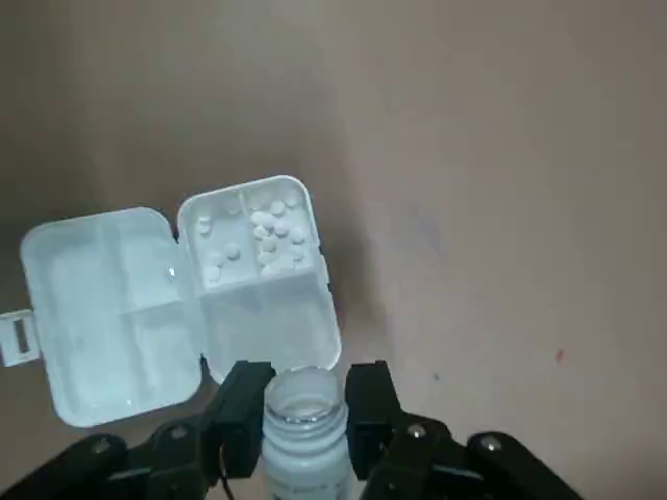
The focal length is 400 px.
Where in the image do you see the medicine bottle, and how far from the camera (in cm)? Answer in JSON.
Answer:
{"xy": [303, 410], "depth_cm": 11.7}

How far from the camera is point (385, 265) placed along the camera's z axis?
0.241 metres

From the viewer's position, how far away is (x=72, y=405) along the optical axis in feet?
0.692

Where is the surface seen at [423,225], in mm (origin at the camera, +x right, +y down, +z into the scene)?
(52, -17, 242)

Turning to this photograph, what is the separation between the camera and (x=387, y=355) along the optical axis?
0.242 metres

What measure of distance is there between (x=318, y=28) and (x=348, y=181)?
0.306ft

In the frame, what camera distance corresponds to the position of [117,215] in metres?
0.217

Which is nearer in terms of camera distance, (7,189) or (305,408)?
(305,408)

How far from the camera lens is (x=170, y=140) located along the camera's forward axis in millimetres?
235

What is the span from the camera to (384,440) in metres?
0.109

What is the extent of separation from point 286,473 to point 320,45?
0.225 meters

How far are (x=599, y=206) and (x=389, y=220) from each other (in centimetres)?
13.1

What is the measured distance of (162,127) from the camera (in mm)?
235

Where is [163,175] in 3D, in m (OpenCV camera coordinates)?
(-0.102, -0.046, 0.235)

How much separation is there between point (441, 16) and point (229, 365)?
24.0cm

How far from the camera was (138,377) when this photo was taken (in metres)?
0.220

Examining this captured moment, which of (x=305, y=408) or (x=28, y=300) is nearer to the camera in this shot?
(x=305, y=408)
